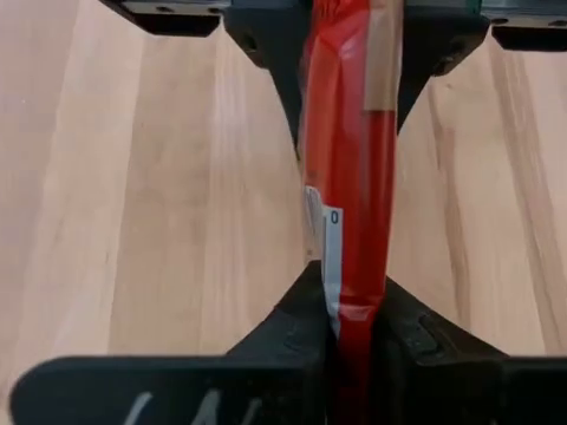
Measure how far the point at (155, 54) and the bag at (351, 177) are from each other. 231 mm
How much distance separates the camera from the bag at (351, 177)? 61 mm
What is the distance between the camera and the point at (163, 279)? 208 mm
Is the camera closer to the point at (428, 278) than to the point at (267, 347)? No
